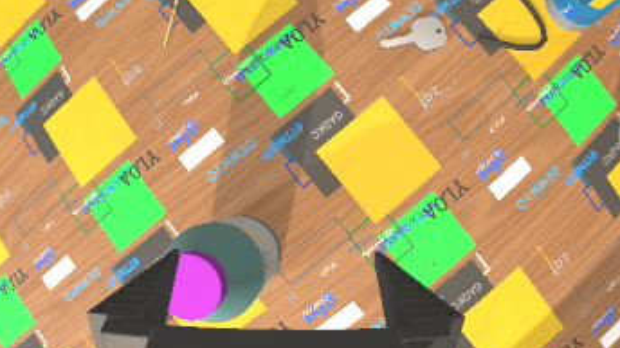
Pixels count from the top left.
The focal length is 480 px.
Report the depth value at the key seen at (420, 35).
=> roughly 313 millimetres
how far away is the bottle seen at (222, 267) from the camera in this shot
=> roughly 212 millimetres
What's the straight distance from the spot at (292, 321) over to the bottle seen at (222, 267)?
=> roughly 123 millimetres
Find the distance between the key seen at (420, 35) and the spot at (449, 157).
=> roughly 85 millimetres
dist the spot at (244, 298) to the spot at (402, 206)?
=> roughly 133 millimetres
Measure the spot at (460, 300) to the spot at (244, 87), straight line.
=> roughly 208 millimetres
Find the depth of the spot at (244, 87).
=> roughly 324 millimetres
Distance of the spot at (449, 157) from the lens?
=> roughly 313 millimetres
